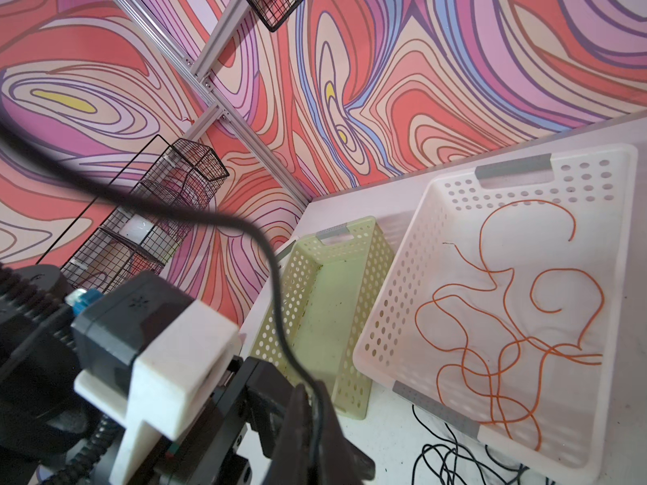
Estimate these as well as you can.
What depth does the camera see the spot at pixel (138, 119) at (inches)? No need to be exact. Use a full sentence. The distance between the lens and the spot at pixel (138, 119) is 25 inches.
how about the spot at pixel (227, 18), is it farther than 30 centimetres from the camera yes
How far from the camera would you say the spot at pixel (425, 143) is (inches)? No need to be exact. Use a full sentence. The range from the camera to the spot at pixel (425, 143) is 23 inches.
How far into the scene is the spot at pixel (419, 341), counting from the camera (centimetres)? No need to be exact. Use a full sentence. In this image, the depth of the spot at pixel (419, 341) is roughly 38 centimetres.
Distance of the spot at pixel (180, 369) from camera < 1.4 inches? no
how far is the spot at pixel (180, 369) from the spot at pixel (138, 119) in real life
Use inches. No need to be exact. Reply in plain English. Straight-line distance, the spot at pixel (138, 119) to the spot at pixel (180, 369): 29 inches.
